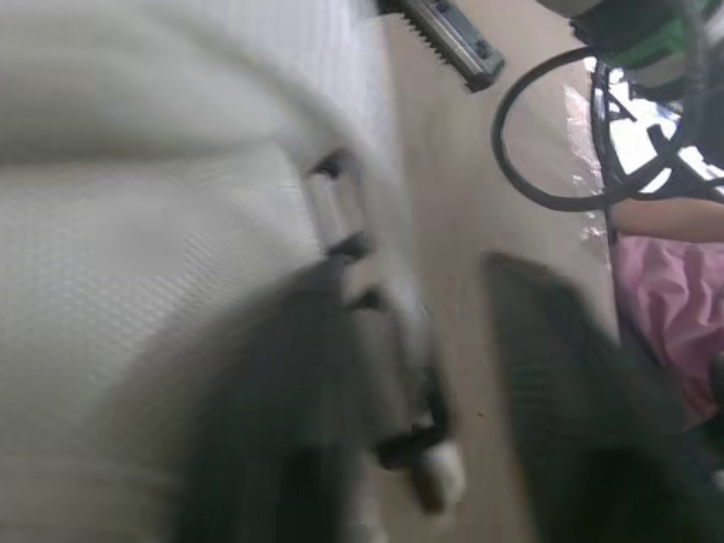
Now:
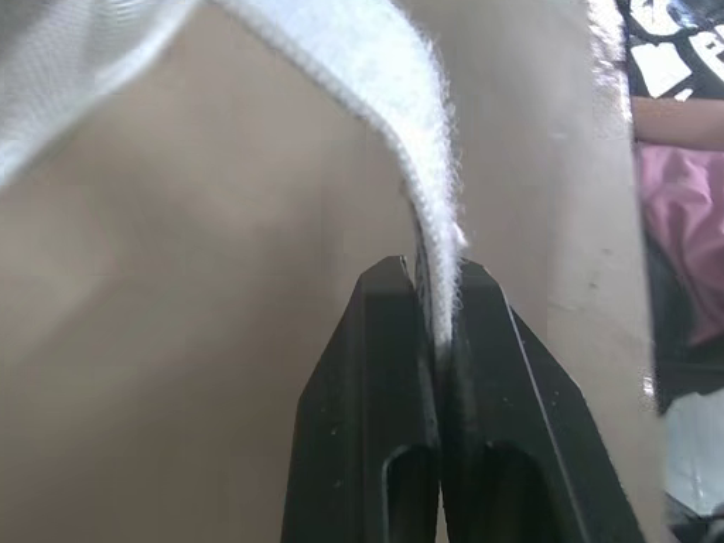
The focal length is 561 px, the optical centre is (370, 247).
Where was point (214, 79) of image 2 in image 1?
hidden
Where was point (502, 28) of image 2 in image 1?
[502, 203]
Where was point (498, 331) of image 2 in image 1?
on the gripper
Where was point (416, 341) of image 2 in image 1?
on the gripper
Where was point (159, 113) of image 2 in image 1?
hidden
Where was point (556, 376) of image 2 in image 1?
on the gripper
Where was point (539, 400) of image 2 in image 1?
on the gripper
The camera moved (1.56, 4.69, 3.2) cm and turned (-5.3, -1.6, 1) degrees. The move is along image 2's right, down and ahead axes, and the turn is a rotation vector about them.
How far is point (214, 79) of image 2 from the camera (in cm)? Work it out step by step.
Same point in image 1: hidden, so can't triangulate
Depth ≈ 12.7 cm
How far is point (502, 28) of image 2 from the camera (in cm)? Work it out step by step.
Same point in image 1: (502, 203)
Lens distortion: small
Without the rotation = (502, 203) rotated by (5.3, 1.6, -1) degrees = (519, 147)
Shift in y = 147 − 28 = 119 px
Pixels from centre = 147 − 247 = -100 px
Depth = (focal length × move down − pixels from centre × move ahead) / shift = (561 × 4.69 − (-100) × 3.2) / 119 = (2631.09 − (-320)) / 119 = 2951.09 / 119 = 24.8 cm
